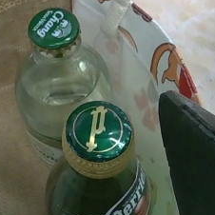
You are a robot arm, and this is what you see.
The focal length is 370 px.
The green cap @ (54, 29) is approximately 0.026 metres in width.
